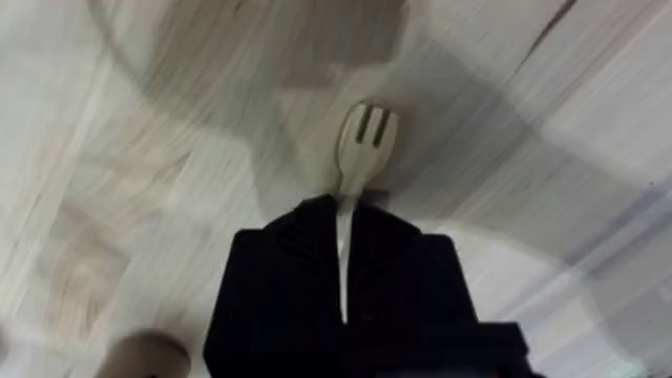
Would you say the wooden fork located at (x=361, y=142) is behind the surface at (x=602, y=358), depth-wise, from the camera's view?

No.

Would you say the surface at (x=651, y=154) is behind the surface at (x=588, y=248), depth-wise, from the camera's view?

No.

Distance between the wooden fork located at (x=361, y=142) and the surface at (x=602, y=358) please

About 248 millimetres apart.

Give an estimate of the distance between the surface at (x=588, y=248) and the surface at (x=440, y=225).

My estimate is 92 millimetres.

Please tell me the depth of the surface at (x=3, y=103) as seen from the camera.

It's roughly 180 millimetres from the lens.

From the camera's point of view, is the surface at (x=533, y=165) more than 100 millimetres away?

Yes.

